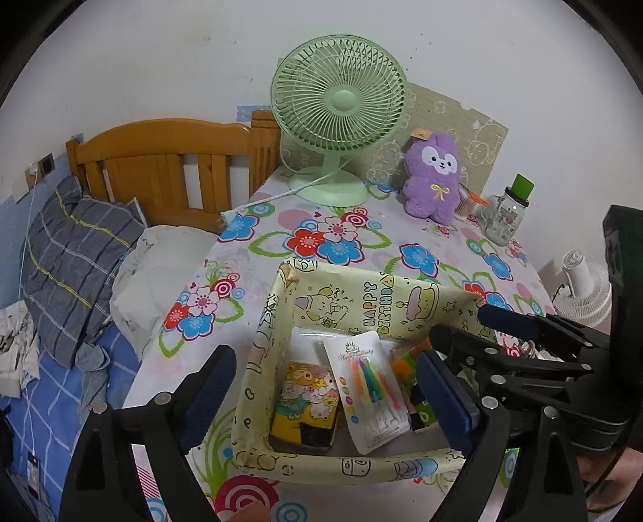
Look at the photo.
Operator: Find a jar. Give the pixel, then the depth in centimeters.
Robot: 504,217, 46 centimeters
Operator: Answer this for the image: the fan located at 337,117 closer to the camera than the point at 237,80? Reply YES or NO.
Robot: YES.
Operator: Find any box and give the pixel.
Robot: 281,304
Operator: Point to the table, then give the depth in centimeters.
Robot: 249,289, 30 centimeters
